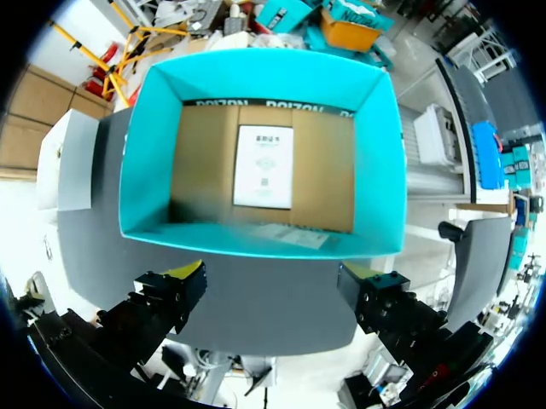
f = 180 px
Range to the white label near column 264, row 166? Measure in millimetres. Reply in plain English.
The depth at the white label near column 264, row 166 is 345 millimeters.
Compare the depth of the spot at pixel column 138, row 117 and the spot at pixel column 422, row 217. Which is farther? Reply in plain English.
For the spot at pixel column 138, row 117 versus the spot at pixel column 422, row 217, the deeper object is the spot at pixel column 422, row 217.
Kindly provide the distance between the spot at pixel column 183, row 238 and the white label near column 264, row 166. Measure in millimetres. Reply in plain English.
Measured point to point, the spot at pixel column 183, row 238 and the white label near column 264, row 166 are 199 millimeters apart.
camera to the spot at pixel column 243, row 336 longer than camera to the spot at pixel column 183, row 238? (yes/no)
Yes
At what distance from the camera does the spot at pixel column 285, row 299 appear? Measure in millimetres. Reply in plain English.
Looking through the camera, the spot at pixel column 285, row 299 is about 350 millimeters away.
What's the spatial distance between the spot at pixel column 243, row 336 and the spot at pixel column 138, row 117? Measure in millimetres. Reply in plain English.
Between the spot at pixel column 243, row 336 and the spot at pixel column 138, row 117, the distance is 507 millimeters.
